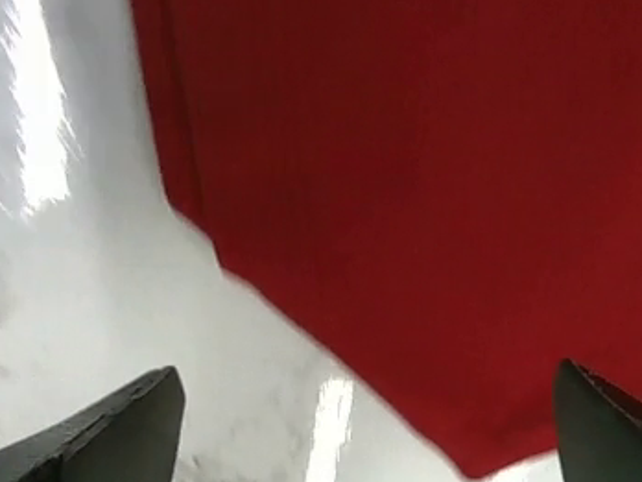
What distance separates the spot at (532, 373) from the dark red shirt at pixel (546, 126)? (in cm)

Close to 8.6 centimeters.

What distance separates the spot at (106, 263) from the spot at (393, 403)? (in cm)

Close to 9.8 centimeters.

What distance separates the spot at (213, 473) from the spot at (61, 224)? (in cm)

Close to 9.7 centimeters.

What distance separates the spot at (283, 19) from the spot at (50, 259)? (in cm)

Close to 8.3 centimeters.

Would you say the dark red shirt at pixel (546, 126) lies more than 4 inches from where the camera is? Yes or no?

Yes.

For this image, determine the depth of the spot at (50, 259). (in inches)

Around 7.3 inches.

